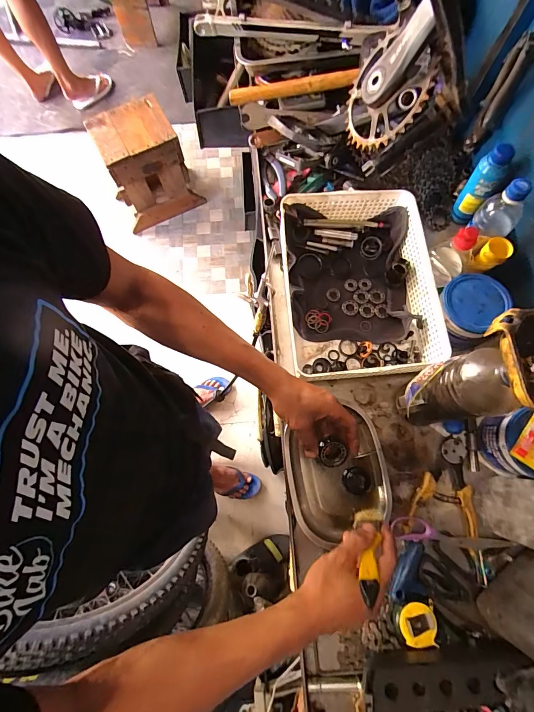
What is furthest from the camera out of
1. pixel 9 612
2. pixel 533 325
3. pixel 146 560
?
pixel 146 560

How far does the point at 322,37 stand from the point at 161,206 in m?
1.13

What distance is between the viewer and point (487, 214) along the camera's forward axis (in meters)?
0.56

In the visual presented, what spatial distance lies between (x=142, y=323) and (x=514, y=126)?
67.0cm

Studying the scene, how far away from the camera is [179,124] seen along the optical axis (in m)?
1.75

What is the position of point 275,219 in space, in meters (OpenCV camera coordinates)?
(0.016, -0.276, 0.686)

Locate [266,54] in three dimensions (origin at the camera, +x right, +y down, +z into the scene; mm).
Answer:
(-1, -634, 713)

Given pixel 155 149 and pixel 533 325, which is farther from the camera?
pixel 155 149

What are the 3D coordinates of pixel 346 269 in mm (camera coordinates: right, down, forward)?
(151, -164, 641)

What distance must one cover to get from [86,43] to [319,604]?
268.1 centimetres

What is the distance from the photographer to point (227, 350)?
0.46m

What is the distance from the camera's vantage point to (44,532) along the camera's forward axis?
0.745 feet

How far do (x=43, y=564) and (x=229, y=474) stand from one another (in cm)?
110.9

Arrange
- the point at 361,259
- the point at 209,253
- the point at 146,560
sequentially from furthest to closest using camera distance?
the point at 209,253 > the point at 361,259 > the point at 146,560

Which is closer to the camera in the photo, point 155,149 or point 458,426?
point 458,426

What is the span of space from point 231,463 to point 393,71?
1240 mm

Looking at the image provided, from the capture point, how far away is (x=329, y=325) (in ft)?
2.01

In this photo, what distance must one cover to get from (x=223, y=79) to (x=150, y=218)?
72.3 cm

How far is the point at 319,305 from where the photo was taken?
2.068ft

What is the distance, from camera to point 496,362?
36.0 centimetres

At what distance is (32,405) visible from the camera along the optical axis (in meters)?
0.23

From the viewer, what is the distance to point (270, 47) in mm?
699
